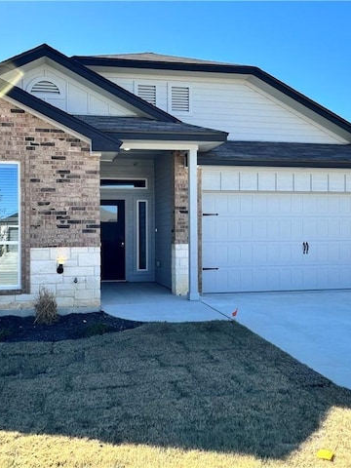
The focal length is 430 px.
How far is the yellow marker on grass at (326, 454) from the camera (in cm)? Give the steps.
Opposite edges: (316, 453), (334, 456)
Actual size ≈ 13.4 cm
Apparent size = sqrt((334 - 316)^2 + (456 - 453)^2) = 18 px
Distance = focal length * actual size / apparent size = 430 * 13.4 / 18 = 320.1 cm
